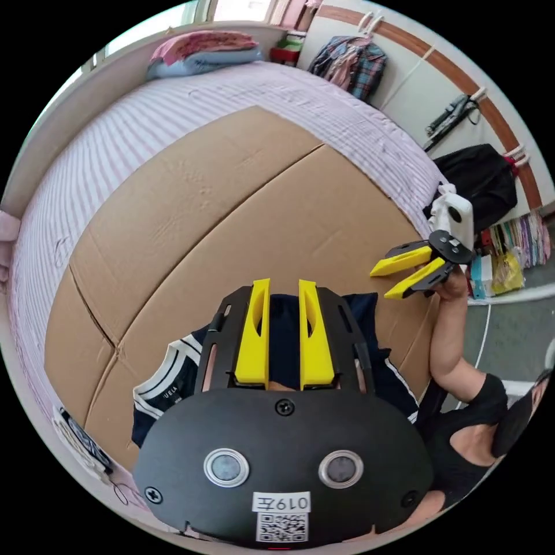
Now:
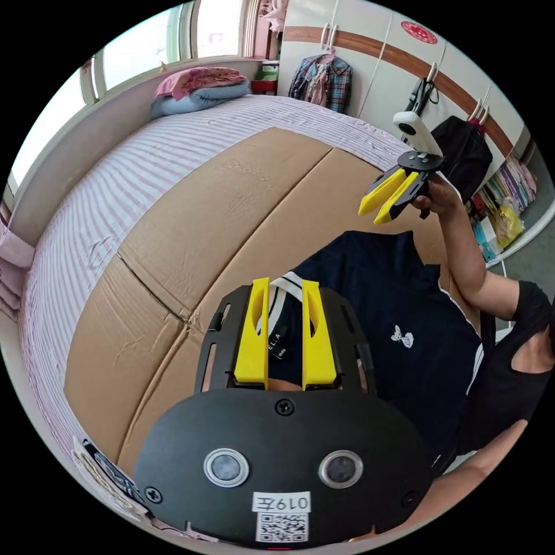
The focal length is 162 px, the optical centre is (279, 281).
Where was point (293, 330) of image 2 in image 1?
[191, 383]
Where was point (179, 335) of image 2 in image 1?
[111, 358]
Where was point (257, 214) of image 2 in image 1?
[180, 245]
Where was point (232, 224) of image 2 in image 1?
[153, 256]
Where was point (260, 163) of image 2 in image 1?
[210, 162]
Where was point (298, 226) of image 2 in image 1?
[221, 269]
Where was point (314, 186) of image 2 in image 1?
[265, 205]
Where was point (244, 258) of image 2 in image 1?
[157, 301]
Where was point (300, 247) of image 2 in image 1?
[215, 299]
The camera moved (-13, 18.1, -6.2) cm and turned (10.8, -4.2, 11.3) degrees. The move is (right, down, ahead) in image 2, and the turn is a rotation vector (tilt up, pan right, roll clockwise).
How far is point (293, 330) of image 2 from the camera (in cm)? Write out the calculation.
In image 1: (191, 383)
Lens distortion: too large to triangulate
Depth ≈ 27.8 cm
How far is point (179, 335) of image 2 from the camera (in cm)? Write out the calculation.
In image 1: (111, 358)
Lens distortion: too large to triangulate
Depth ≈ 26.8 cm
